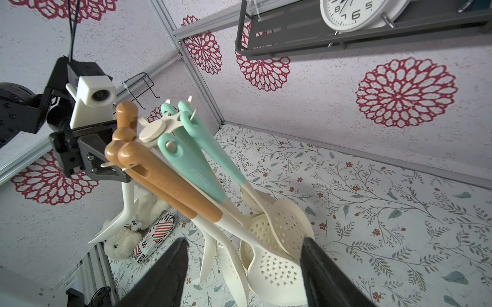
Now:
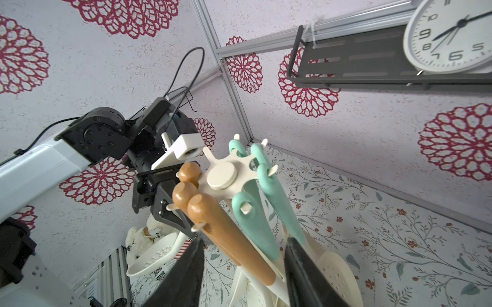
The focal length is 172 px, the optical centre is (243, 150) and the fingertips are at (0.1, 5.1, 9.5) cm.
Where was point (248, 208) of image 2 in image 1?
[174, 146]
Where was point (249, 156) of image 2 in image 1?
[178, 113]
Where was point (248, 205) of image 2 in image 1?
[174, 144]
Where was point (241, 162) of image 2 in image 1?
[171, 119]
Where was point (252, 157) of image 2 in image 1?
[179, 112]
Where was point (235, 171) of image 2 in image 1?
[163, 124]
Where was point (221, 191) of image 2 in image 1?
[152, 142]
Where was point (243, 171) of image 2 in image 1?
[171, 124]
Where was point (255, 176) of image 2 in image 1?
[180, 124]
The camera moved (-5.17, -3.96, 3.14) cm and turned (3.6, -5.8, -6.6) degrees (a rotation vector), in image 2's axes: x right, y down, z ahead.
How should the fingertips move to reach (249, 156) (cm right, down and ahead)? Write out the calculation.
In image 1: (178, 113)
Lens distortion: small
Corrected for the turn = (178, 113) rotated by (-3.6, 5.8, 6.6) degrees = (202, 119)
Parallax in x = 202 − 249 = -47 px
Pixels from centre = 202 − 243 = -41 px
Depth = (focal length × move right − pixels from centre × move ahead) ÷ parallax = (172 × (-5.17) − (-41) × 3.14) ÷ (-47) = (-889.24 − (-128.74)) ÷ (-47) = -760.5 ÷ (-47) = 16.2 cm
Right of the camera = (x − centre x) × depth ÷ focal length = (249 − 243) × 16.2 ÷ 172 = 0.6 cm
Down from the camera = (y − centre y) × depth ÷ focal length = (156 − 150) × 16.2 ÷ 172 = 0.6 cm
Offset = (right, down, depth) − fingertips = (0.6, 0.6, 16.2) − (0.1, 5.1, 9.5) = (0.5, -4.5, 6.7) cm
Would the fingertips close on that exact spot? no
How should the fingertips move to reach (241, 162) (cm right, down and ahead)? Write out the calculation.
In image 1: (171, 119)
Lens distortion: small
Corrected for the turn = (171, 119) rotated by (-3.6, 5.8, 6.6) degrees = (194, 124)
Parallax in x = 194 − 241 = -47 px
Pixels from centre = 194 − 243 = -49 px
Depth = (focal length × move right − pixels from centre × move ahead) ÷ parallax = (172 × (-5.17) − (-49) × 3.14) ÷ (-47) = (-889.24 − (-153.86)) ÷ (-47) = -735.38 ÷ (-47) = 15.6 cm
Right of the camera = (x − centre x) × depth ÷ focal length = (241 − 243) × 15.6 ÷ 172 = -0.2 cm
Down from the camera = (y − centre y) × depth ÷ focal length = (162 − 150) × 15.6 ÷ 172 = 1.1 cm
Offset = (right, down, depth) − fingertips = (-0.2, 1.1, 15.6) − (0.1, 5.1, 9.5) = (-0.3, -4.0, 6.1) cm
Would the fingertips close on that exact spot? no
